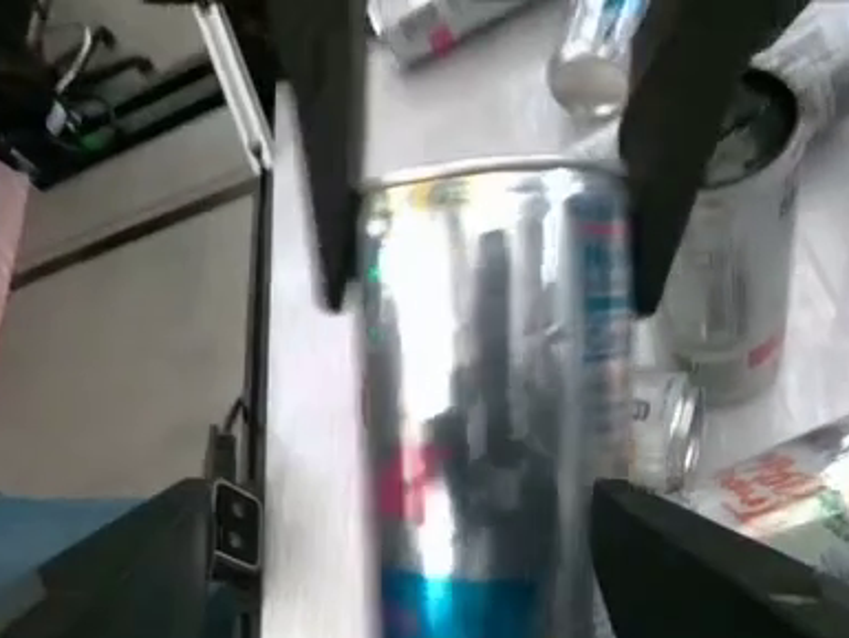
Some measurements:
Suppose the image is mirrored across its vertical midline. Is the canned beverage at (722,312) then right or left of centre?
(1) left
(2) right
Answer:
(1)
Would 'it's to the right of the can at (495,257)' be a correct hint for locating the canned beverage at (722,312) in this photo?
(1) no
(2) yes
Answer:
(2)
